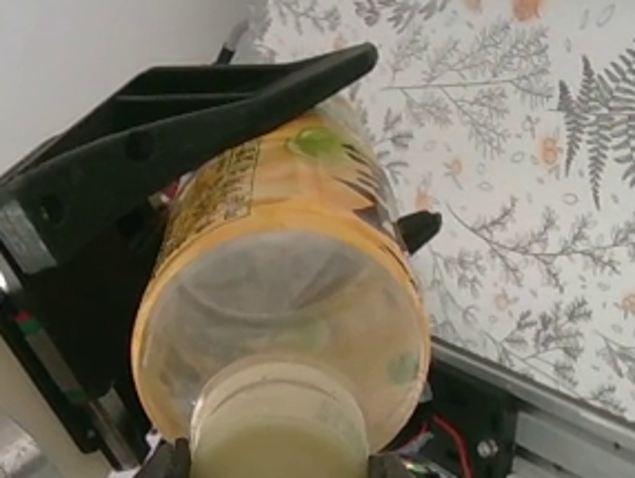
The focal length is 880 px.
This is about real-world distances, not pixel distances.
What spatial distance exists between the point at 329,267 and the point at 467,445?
0.409 metres

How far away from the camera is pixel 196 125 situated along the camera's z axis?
0.241 metres

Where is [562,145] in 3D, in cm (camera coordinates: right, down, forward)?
(13.1, -4.9, 48.2)

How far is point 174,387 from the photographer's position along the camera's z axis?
0.585 feet

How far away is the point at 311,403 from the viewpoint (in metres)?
0.140

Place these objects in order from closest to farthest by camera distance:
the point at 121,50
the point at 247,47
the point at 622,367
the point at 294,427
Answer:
the point at 294,427
the point at 622,367
the point at 121,50
the point at 247,47

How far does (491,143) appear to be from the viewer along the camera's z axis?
527 millimetres

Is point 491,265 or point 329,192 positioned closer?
point 329,192

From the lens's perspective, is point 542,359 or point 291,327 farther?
point 542,359

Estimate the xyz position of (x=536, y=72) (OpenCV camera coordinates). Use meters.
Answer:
(0.119, -0.089, 0.494)

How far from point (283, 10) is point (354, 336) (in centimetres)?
58.0

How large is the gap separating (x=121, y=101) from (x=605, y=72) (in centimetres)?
27.9

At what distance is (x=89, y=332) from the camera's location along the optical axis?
234mm

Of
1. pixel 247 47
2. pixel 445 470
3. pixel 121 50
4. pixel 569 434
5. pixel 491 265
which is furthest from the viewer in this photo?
pixel 247 47

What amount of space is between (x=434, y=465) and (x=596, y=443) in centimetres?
14.6

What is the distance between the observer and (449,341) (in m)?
0.579

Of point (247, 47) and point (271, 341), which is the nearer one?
point (271, 341)

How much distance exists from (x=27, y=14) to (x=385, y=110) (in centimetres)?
32.7

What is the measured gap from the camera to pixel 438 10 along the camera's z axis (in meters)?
0.559

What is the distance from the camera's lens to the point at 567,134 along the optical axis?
1.569ft

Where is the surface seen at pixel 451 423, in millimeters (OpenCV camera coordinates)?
(88, 121, 565)

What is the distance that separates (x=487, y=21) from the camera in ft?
1.718

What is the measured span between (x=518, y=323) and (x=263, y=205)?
369 millimetres
